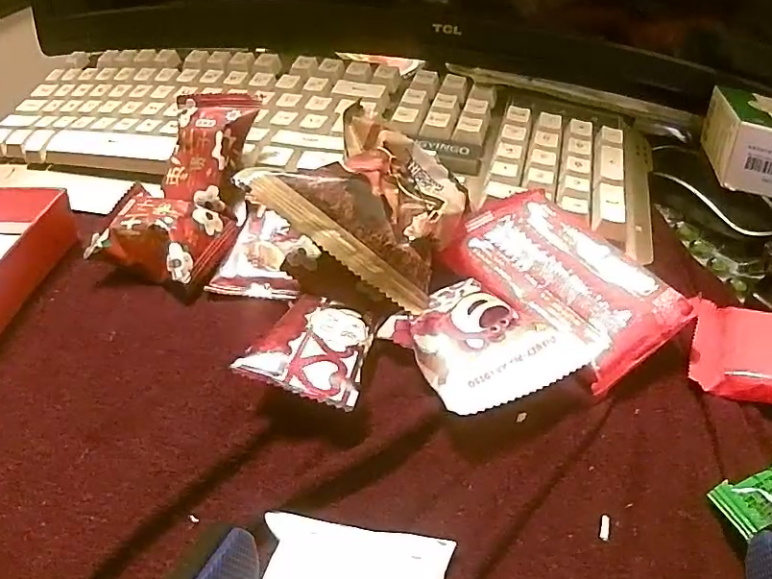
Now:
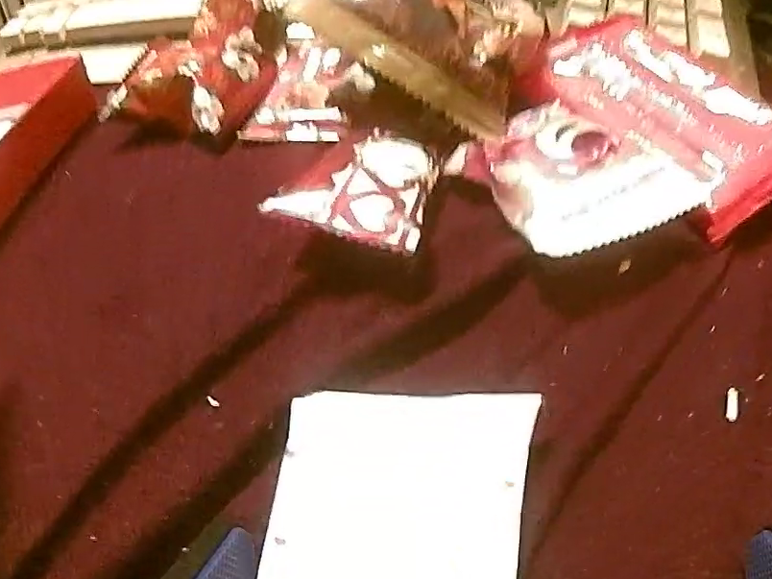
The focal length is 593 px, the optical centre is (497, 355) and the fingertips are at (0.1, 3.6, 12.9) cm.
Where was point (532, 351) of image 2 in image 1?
[443, 488]
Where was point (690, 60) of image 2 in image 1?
[588, 232]
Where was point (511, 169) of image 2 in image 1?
[430, 341]
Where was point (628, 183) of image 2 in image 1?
[523, 353]
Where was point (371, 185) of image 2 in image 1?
[319, 351]
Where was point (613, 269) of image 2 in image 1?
[511, 420]
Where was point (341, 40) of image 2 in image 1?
[295, 222]
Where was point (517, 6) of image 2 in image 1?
[442, 183]
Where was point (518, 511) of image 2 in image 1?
out of view
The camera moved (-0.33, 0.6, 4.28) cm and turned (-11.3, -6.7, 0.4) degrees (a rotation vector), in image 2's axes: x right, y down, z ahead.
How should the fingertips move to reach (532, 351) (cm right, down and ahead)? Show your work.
Same point in image 1: (443, 488)
Lens distortion: too large to triangulate
Depth by eye ≈ 14.6 cm
Right of the camera = (x - centre x) * depth / focal length = (532 - 497) * 14.6 / 593 = 0.9 cm
Down from the camera = (y - centre y) * depth / focal length = (351 - 355) * 14.6 / 593 = -0.1 cm
Offset = (right, down, depth) - fingertips = (0.9, -0.1, 14.6) - (0.1, 3.6, 12.9) = (0.8, -3.7, 1.7) cm
Would the fingertips close on that exact spot? no
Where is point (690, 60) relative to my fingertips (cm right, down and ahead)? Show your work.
Same point in image 1: (588, 232)
Lens distortion: too large to triangulate
Depth by eye ≈ 18.7 cm
Right of the camera ≈ 7.0 cm
Down from the camera ≈ -10.7 cm
Offset = (right, down, depth) - fingertips = (7.0, -10.7, 18.7) - (0.1, 3.6, 12.9) = (6.9, -14.3, 5.8) cm
Would the fingertips close on that exact spot? no
